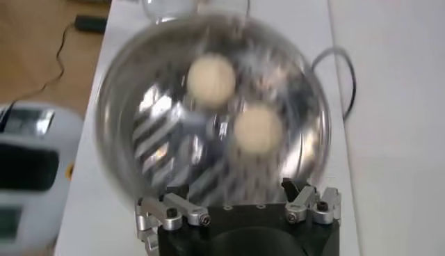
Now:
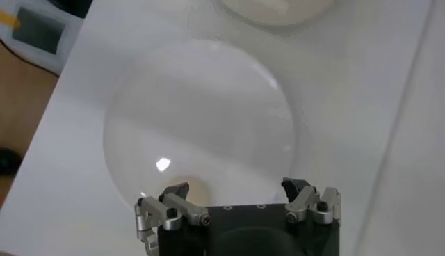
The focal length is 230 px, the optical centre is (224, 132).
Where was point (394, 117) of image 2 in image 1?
[352, 245]
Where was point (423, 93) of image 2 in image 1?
[366, 213]
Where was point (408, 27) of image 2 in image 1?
[331, 160]
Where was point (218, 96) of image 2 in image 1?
out of view
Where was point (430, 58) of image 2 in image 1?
[358, 180]
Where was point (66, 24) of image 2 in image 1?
[23, 205]
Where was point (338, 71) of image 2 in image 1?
hidden
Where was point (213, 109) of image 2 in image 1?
out of view
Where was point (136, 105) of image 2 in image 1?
out of view
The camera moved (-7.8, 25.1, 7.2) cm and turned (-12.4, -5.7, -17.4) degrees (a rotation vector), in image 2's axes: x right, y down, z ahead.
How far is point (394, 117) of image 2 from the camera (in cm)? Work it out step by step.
In image 1: (352, 245)
Lens distortion: small
Corrected for the turn = (352, 245) rotated by (12.4, 5.7, 17.4) degrees = (338, 227)
Disparity in y = 227 - 117 = 110 px
Pixels from centre = 227 - 132 = 95 px
Depth = (focal length * move down - pixels from centre * move ahead) / disparity = (230 * 25.1 - 95 * 7.2) / 110 = (5773 - 684) / 110 = 5089 / 110 = 46.3 cm
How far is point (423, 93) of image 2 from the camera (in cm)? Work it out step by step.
In image 1: (366, 213)
Lens distortion: small
Corrected for the turn = (366, 213) rotated by (12.4, 5.7, 17.4) degrees = (364, 205)
Disparity in y = 205 - 93 = 112 px
Pixels from centre = 205 - 132 = 73 px
Depth = (focal length * move down - pixels from centre * move ahead) / disparity = (230 * 25.1 - 73 * 7.2) / 112 = (5773 - 525.6) / 112 = 5247.4 / 112 = 46.9 cm
